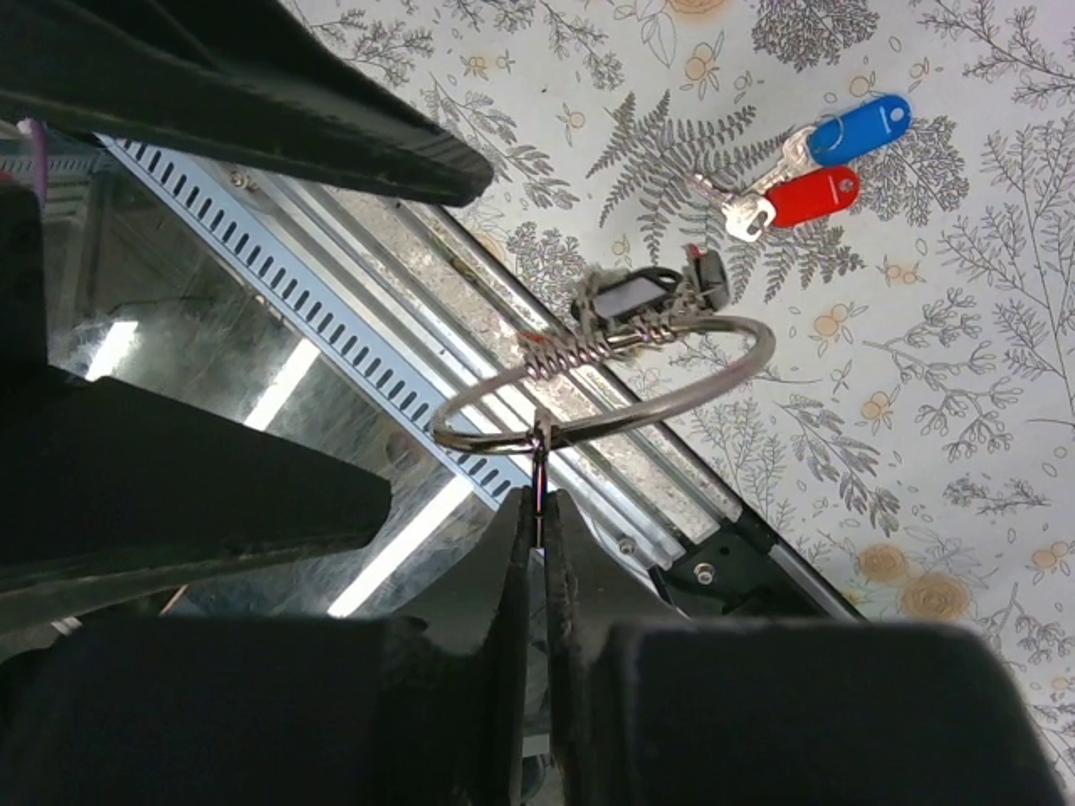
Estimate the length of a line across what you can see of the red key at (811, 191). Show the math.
Real size ≈ 2.2 cm
Edge pixels: (806, 175), (820, 217)
Size in the image = √((820 − 806)² + (217 − 175)²) = 44 px
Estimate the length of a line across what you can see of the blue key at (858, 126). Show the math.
Real size ≈ 2.2 cm
Edge pixels: (851, 111), (870, 151)
Size in the image = √((870 − 851)² + (151 − 111)²) = 44 px
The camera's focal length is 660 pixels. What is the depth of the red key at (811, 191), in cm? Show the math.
Distance = focal length × real size ÷ size in the image = 660 × 2.2 ÷ 44 = 33.0 cm
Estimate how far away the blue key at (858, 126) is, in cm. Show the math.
Distance = focal length × real size ÷ size in the image = 660 × 2.2 ÷ 44 = 33.0 cm
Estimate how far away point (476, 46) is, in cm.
36.1
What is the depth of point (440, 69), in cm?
37.0
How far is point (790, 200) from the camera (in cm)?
34.3
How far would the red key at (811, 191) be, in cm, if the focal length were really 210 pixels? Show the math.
Distance = focal length × real size ÷ size in the image = 210 × 2.2 ÷ 44 = 10.5 cm
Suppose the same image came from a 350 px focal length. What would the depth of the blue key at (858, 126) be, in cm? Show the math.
Distance = focal length × real size ÷ size in the image = 350 × 2.2 ÷ 44 = 17.5 cm
